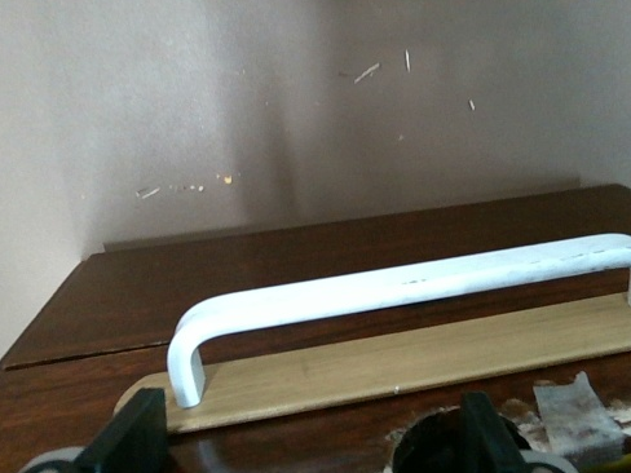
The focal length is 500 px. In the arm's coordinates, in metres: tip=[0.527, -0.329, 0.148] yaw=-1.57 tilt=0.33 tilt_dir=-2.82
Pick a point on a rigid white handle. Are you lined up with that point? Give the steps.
Rigid white handle: at (322, 299)
Where the gripper would land: (303, 267)
Offset right in the image ≈ 0.004 m
Offset up in the image ≈ 0.038 m (as if seen from straight overhead; perspective puts the point's pixel below the landing spot)
Image right, in the arm's axes = (cos(yaw), sin(yaw)) = (cos(-1.57), sin(-1.57)) = (0.001, -1.000)
Image up, in the arm's axes = (-sin(yaw), cos(yaw)) = (1.000, 0.001)
Move = offset right × image right + offset up × image up = 0.004 × (0.001, -1.000) + 0.038 × (1.000, 0.001) = (0.038, -0.004) m
Goal = tip + move = (0.527, -0.329) + (0.038, -0.004) = (0.565, -0.333) m
Length of the move = √(0.038² + (-0.004)²) = 0.038 m
Lined up (within 0.02 m)? 0.038 ≥ 0.02, so no
